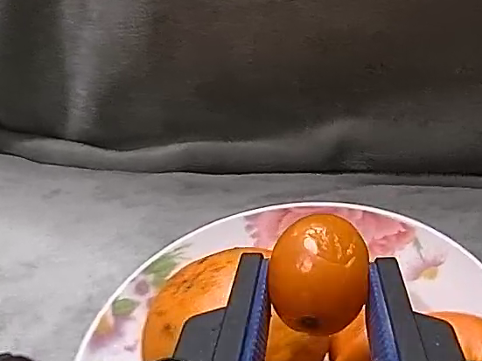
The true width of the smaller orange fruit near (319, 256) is 21 mm.
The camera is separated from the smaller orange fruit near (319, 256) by 113 mm.
